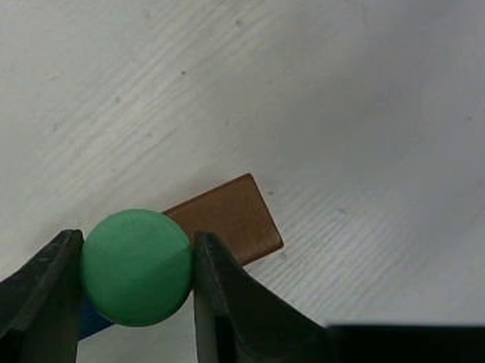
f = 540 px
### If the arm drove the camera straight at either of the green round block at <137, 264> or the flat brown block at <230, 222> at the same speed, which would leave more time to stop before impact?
the flat brown block

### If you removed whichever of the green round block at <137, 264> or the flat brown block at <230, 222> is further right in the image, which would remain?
the green round block

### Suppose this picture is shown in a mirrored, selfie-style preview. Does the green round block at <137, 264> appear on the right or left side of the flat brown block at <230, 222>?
right

